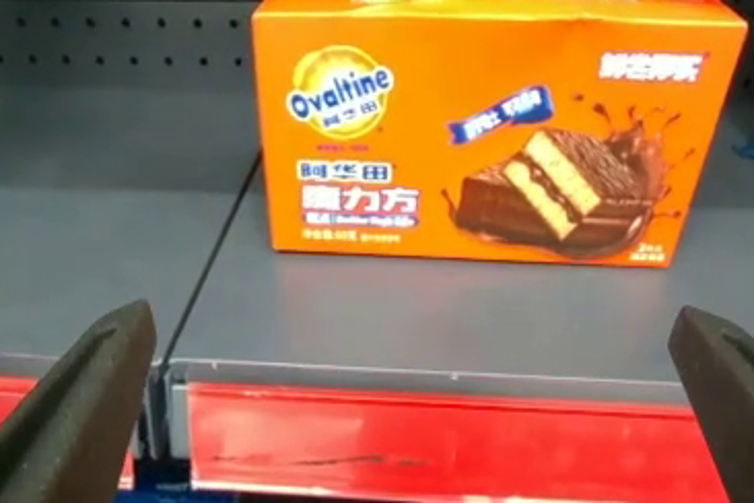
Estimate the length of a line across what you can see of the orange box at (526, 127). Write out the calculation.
True span ≈ 18.5 cm
Endpoints: (260, 122), (711, 131)
Apparent span = √((711 − 260)² + (131 − 122)²) = 451 px
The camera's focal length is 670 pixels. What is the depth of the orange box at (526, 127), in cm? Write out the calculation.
Distance from the camera = focal length × true span ÷ apparent span = 670 × 18.5 ÷ 451 = 27.5 cm
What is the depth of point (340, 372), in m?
0.25
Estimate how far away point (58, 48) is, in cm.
47.6
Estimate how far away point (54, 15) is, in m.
0.46
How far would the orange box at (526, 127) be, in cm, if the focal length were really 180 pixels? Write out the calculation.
Distance from the camera = focal length × true span ÷ apparent span = 180 × 18.5 ÷ 451 = 7.4 cm
